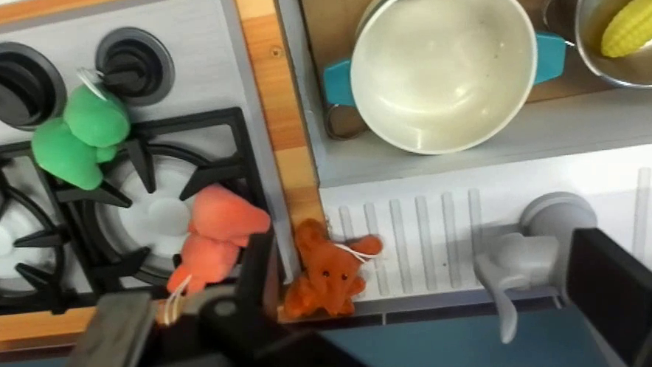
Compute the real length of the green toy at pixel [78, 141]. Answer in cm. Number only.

6.1

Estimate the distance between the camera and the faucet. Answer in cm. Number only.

35.9

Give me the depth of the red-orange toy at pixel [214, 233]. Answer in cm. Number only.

33.7

